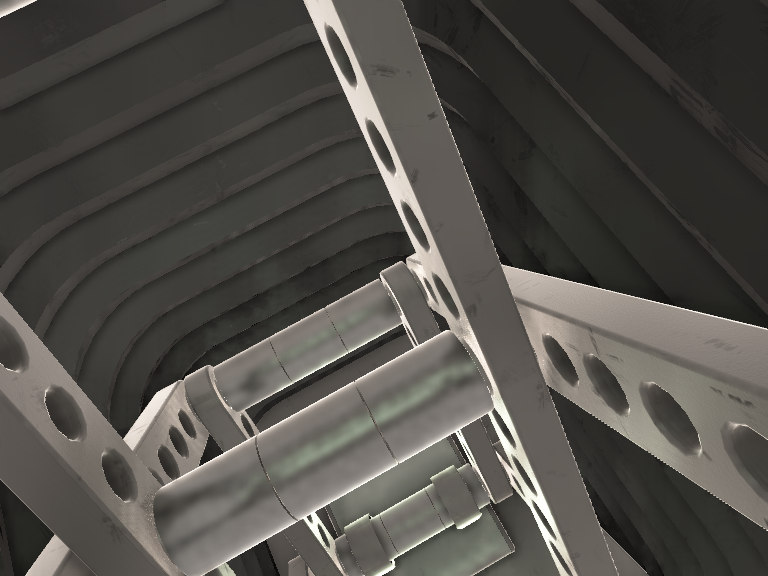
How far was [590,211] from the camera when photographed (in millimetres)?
278

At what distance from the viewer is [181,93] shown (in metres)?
0.33

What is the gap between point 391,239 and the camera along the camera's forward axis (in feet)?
1.80

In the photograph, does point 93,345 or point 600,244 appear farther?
point 93,345

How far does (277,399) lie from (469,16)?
54.2 cm

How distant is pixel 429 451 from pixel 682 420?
1.613 feet

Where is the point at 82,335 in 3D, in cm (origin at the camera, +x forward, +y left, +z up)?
(41.5, 20.5, -3.2)

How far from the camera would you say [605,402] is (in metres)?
0.23

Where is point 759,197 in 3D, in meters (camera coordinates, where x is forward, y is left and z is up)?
(0.175, -0.107, 0.026)

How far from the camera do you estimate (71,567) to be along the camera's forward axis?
0.24 meters

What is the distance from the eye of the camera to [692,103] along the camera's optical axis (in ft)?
0.58

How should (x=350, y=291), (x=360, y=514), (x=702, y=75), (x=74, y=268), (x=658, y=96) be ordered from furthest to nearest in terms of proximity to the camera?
(x=360, y=514)
(x=350, y=291)
(x=74, y=268)
(x=658, y=96)
(x=702, y=75)

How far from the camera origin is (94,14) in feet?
0.91

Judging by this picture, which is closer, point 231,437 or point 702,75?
point 702,75

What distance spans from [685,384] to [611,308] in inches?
2.09

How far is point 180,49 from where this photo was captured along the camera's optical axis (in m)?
0.31

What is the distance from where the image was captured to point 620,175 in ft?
0.78

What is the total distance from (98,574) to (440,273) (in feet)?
0.61

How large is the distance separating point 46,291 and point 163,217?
8.4cm

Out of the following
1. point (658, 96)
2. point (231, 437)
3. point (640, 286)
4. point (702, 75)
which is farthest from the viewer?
point (231, 437)

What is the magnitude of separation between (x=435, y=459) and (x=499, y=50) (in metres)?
0.48

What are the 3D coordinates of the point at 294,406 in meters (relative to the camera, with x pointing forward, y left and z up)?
(0.729, 0.107, -0.141)
